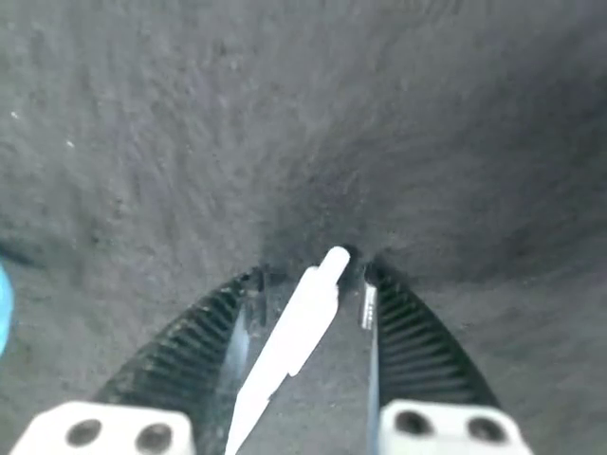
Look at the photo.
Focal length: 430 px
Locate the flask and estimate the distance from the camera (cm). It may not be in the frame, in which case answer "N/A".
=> N/A
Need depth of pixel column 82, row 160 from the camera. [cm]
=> 10.5cm
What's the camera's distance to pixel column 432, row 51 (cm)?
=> 8.4cm
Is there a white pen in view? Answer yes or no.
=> yes
